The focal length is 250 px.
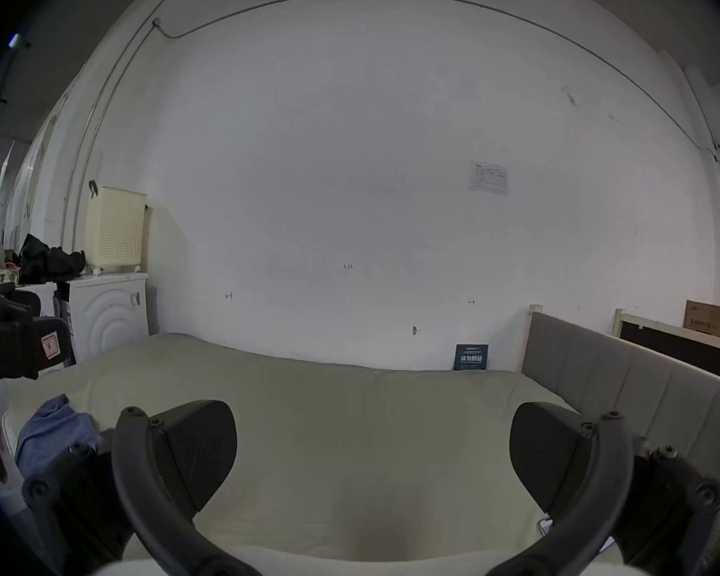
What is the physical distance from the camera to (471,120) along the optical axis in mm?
1036

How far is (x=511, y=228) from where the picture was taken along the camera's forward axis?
1.077m

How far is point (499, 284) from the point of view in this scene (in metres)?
1.108

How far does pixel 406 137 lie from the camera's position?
1074 mm

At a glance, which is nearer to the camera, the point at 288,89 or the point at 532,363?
the point at 532,363

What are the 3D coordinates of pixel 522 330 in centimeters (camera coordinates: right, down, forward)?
(86.1, 23.1, 111.1)

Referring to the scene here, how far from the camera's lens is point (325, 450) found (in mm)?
544

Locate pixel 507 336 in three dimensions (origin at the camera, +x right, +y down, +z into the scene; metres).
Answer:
(0.769, 0.258, 1.123)

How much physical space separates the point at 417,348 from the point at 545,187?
1141 millimetres

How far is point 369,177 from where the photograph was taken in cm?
110.9

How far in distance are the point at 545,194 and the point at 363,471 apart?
4.914ft

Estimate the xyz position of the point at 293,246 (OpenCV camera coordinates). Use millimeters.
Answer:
(-323, -202, 1165)

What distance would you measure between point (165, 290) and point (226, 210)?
0.670m

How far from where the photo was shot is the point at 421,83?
3.379 ft

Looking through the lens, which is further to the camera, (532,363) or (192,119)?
(192,119)

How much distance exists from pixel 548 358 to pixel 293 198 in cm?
139.1

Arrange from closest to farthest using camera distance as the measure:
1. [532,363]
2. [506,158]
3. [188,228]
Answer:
[532,363] → [506,158] → [188,228]

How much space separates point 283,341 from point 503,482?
1.104m

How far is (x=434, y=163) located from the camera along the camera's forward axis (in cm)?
107.9

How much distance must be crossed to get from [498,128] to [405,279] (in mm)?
1005

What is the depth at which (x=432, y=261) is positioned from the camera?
3.690 ft

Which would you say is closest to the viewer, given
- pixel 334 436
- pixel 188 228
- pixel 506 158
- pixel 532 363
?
pixel 334 436
